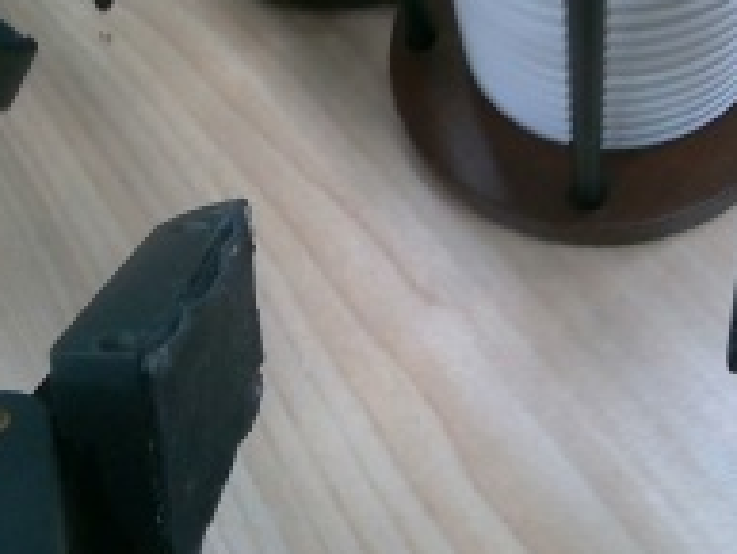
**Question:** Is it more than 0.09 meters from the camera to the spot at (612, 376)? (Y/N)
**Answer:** Y

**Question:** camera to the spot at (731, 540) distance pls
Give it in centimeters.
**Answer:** I'd estimate 16.7 centimeters.

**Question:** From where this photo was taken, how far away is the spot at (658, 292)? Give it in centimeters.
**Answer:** Roughly 18.9 centimeters from the viewpoint.

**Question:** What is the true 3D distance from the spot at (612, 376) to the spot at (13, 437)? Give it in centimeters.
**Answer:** I get 14.4 centimeters.

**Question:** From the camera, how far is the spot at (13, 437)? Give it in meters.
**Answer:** Its depth is about 0.067 meters.

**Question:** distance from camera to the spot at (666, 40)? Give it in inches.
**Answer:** The camera is 6.1 inches from the spot at (666, 40).

